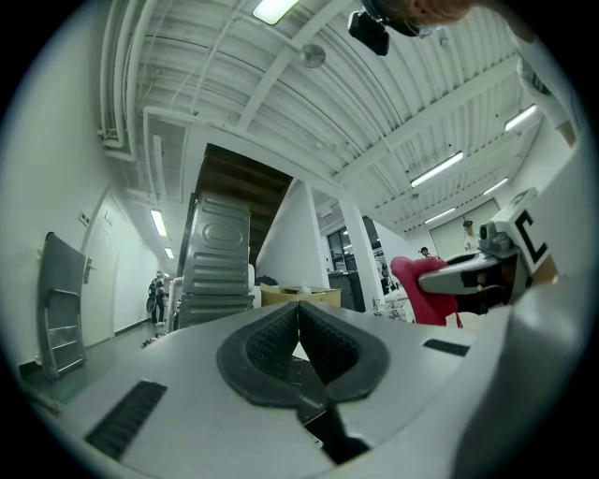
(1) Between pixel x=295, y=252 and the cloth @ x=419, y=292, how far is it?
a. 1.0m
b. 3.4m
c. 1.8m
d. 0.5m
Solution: c. 1.8m
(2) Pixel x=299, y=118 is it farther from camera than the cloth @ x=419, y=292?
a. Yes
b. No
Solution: a. Yes
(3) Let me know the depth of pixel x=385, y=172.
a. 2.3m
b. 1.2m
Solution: a. 2.3m
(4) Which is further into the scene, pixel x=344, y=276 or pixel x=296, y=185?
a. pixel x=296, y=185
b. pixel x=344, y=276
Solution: a. pixel x=296, y=185
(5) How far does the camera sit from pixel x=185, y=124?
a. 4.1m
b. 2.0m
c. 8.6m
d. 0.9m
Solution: d. 0.9m
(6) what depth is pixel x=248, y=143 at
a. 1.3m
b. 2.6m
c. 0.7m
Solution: a. 1.3m
